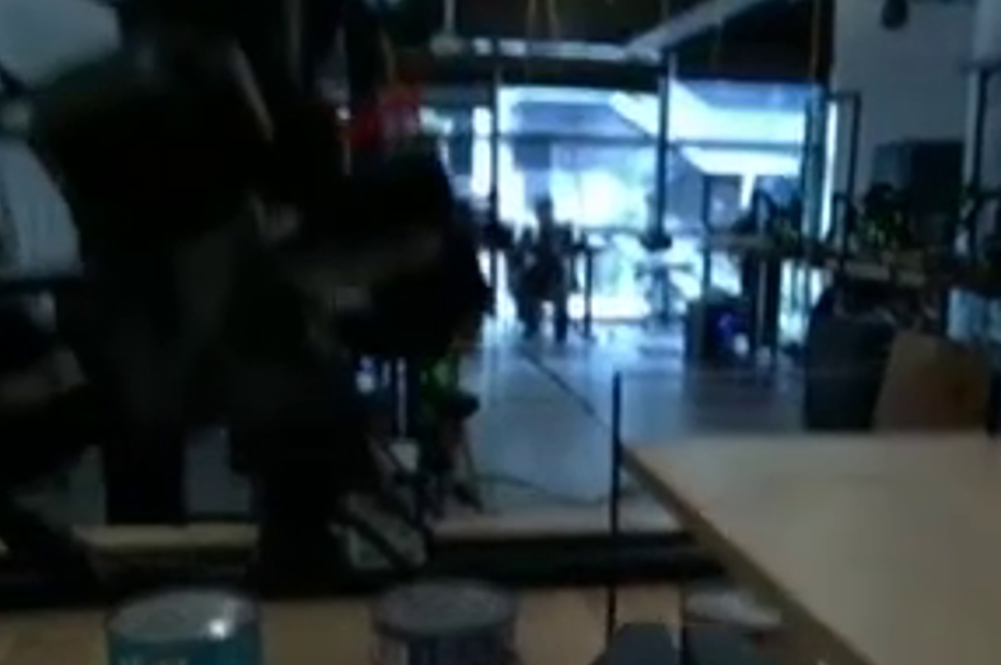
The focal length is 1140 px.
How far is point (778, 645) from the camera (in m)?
0.630
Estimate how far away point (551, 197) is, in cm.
450.6
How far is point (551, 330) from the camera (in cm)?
445.0
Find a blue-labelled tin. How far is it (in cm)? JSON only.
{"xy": [183, 631], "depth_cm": 59.5}
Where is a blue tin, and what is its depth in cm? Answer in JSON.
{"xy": [439, 621], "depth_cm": 62.4}
